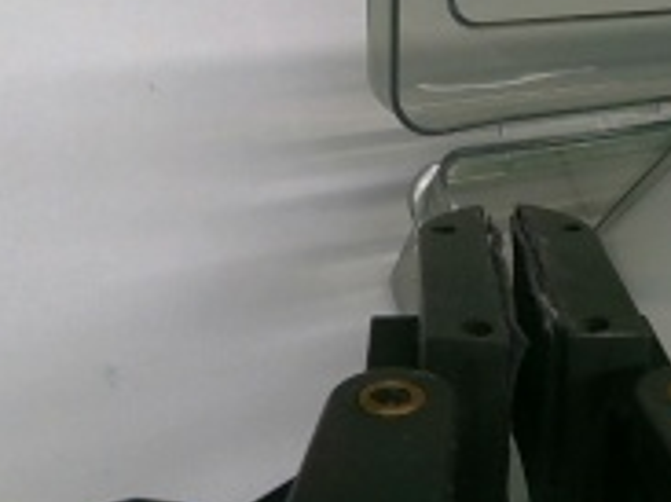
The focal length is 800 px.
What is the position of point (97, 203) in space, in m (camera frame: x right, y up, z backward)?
(-0.042, 0.008, -0.149)

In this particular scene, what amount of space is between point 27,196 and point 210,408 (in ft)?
0.163

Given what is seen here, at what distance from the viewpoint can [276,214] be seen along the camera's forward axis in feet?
0.504

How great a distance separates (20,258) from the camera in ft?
0.469

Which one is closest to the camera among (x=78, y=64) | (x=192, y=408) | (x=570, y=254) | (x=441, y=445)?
(x=441, y=445)

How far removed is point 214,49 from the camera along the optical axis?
167 millimetres

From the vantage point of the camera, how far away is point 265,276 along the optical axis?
0.148 meters

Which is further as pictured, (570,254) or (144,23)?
(144,23)

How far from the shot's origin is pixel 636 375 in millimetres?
79

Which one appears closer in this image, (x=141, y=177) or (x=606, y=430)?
(x=606, y=430)

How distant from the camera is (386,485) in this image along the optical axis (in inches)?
2.49

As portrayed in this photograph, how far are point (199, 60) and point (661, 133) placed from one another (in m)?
0.091

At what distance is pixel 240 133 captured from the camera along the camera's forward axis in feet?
0.524

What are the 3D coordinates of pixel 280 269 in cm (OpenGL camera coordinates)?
(-1.0, -0.3, -14.9)

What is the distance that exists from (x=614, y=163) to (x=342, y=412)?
0.264ft

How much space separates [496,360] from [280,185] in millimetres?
83

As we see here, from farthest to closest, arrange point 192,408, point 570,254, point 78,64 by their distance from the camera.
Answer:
1. point 78,64
2. point 192,408
3. point 570,254

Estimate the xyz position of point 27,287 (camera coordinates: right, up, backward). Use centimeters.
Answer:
(-5.1, -0.6, -14.1)

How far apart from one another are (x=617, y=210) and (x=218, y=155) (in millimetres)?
78

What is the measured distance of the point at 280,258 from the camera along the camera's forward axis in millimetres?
150

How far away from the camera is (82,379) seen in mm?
135

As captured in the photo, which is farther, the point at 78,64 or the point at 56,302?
the point at 78,64

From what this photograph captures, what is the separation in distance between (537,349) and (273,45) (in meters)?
0.106
